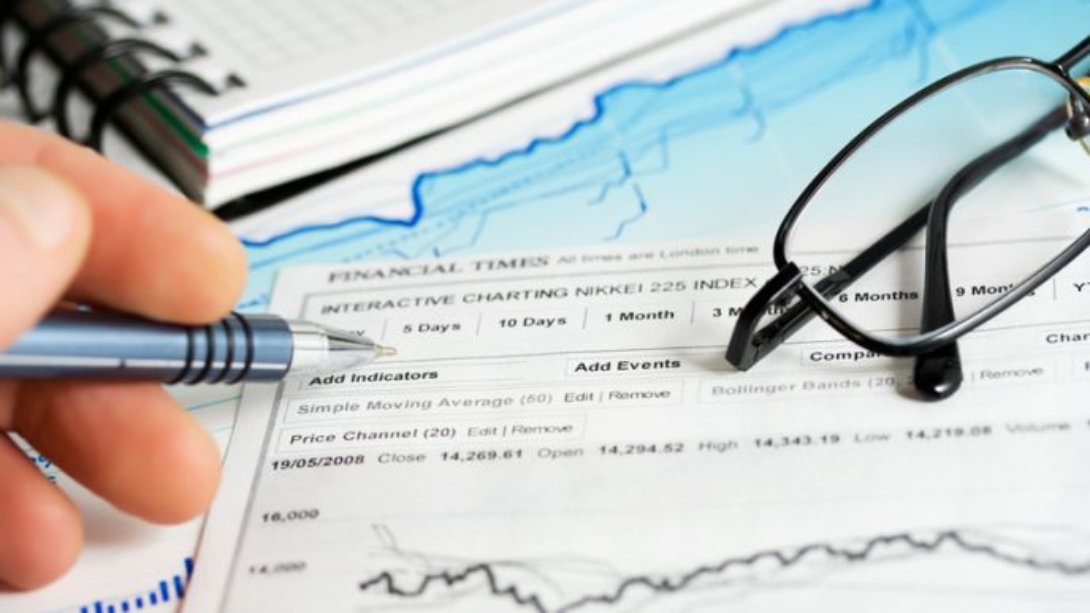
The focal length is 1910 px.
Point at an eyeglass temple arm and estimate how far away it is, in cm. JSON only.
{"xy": [868, 257], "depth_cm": 31.6}
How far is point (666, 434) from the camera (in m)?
0.294
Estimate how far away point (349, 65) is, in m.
0.369
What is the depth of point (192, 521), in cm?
29.9
